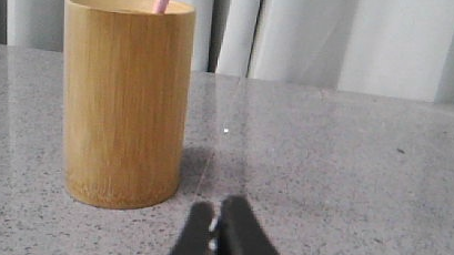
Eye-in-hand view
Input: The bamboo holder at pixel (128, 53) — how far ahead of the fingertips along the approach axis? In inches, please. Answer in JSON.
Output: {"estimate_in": 8.2}
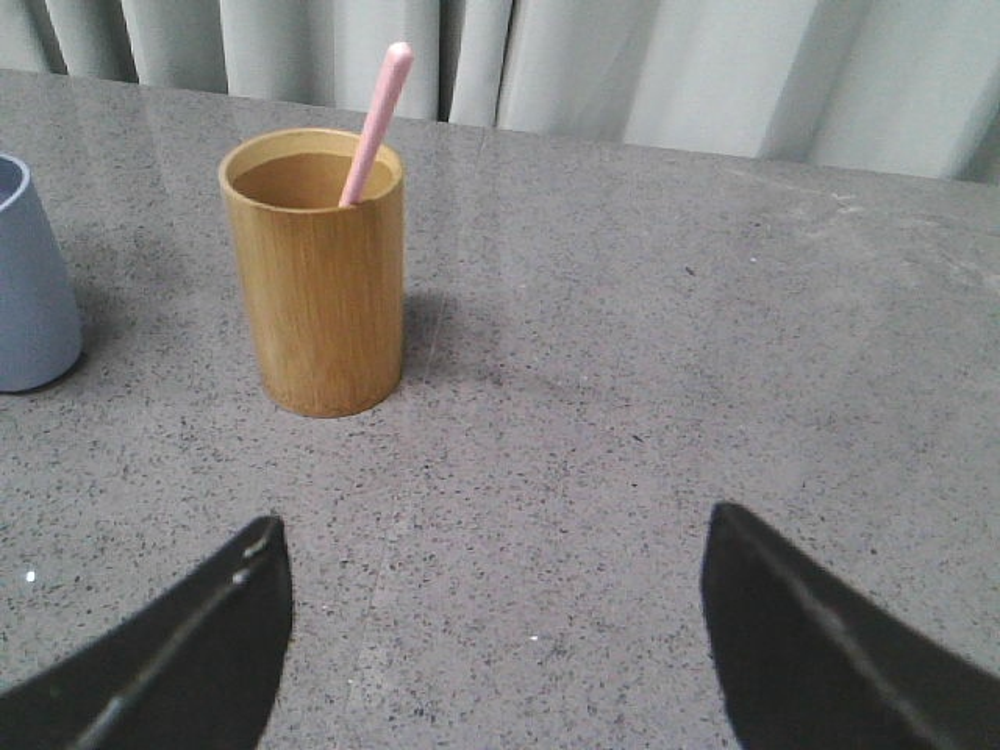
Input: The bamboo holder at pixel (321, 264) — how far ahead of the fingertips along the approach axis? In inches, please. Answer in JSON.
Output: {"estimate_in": 9.3}
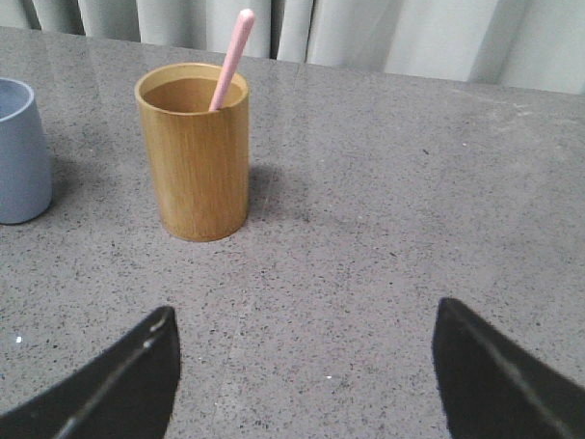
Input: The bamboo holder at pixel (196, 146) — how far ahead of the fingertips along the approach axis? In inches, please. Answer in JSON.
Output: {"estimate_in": 9.3}
